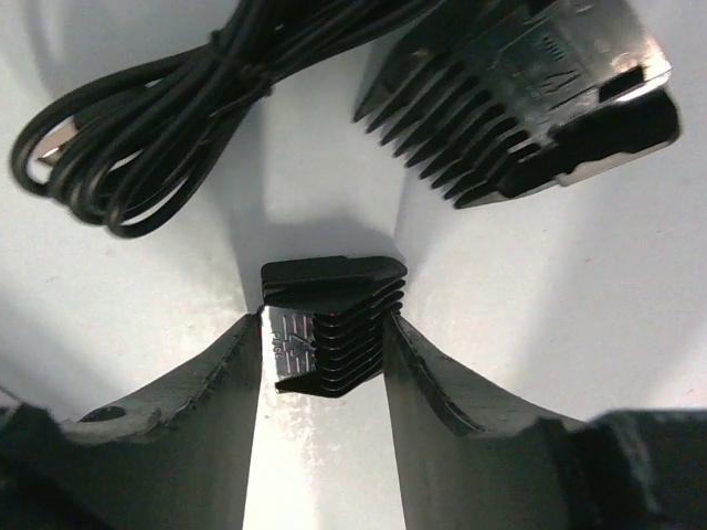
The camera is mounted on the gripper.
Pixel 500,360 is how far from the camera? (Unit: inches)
6.9

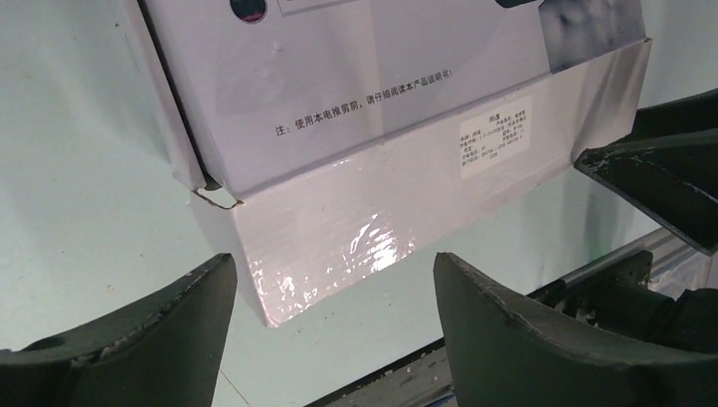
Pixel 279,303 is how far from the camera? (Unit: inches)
6.7

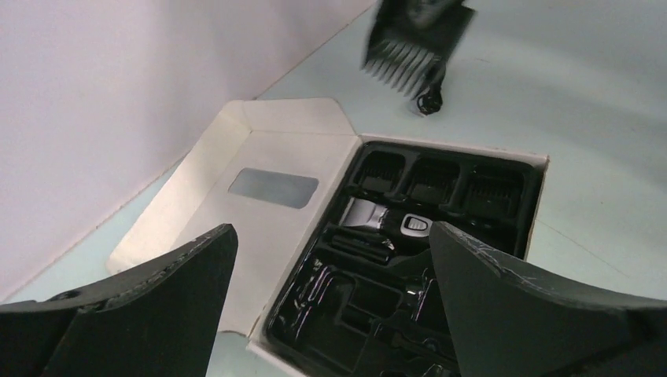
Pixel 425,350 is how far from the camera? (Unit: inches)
10.8

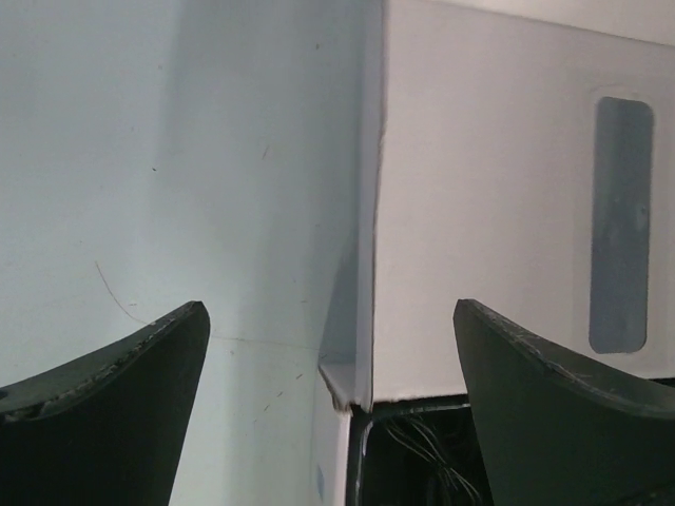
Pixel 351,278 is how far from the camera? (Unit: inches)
11.0

